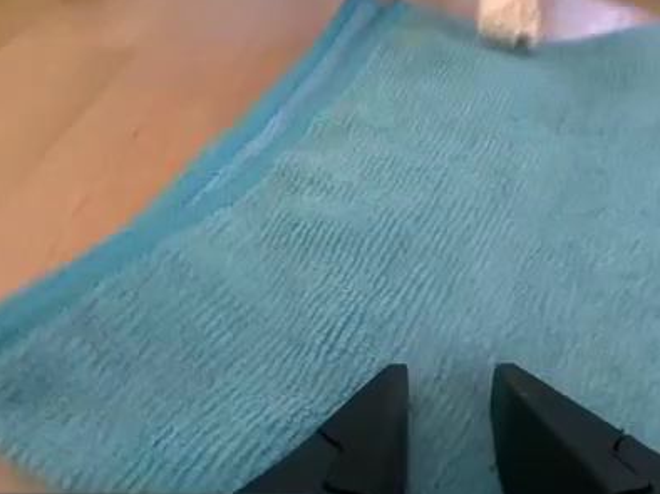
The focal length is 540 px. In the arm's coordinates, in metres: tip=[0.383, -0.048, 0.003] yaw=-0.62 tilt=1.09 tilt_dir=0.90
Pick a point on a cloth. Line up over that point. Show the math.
Cloth: at (444, 396)
Spot straight below the gripper: (445, 406)
Offset right in the picture ≈ 0.000 m
Offset up in the picture ≈ 0.003 m
Picture right, in the arm's axes = (cos(yaw), sin(yaw)) = (cos(-0.62), sin(-0.62)) = (0.814, -0.581)
Picture up, in the arm's axes = (-sin(yaw), cos(yaw)) = (0.581, 0.814)
Move = offset right · picture right + offset up · picture up = 0.000 · (0.814, -0.581) + 0.003 · (0.581, 0.814) = (0.002, 0.002) m
Goal = tip + move = (0.383, -0.048) + (0.002, 0.002) = (0.385, -0.046) m
Length of the move = √(0.002² + 0.002²) = 0.003 m
Lined up before moving (within 0.02 m)? 0.003 < 0.02, so yes
